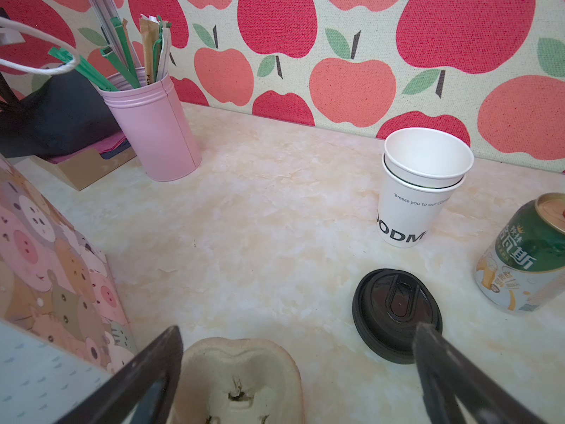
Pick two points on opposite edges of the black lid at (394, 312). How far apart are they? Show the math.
True size: about 8.5 cm
Endpoints: (366, 343), (422, 283)
Size in pixels = sqrt((422 - 366)^2 + (343 - 283)^2) = 82 px
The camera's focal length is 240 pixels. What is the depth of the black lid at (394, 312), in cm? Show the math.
Depth = focal length * true size / size in pixels = 240 * 8.5 / 82 = 24.9 cm
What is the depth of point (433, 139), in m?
0.275
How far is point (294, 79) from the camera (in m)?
0.552
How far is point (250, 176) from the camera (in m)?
0.446
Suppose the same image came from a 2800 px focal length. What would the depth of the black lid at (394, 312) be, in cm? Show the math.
Depth = focal length * true size / size in pixels = 2800 * 8.5 / 82 = 290.2 cm
